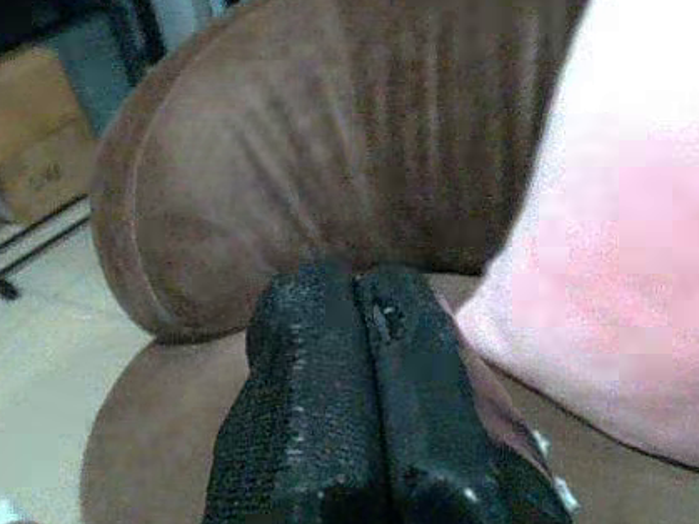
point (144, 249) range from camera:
68.8 cm.
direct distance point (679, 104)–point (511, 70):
23.5 cm.
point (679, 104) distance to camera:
46.9 cm.
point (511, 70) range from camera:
68.0 cm.
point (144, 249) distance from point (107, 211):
5.6 cm.
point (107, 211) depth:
68.9 cm.
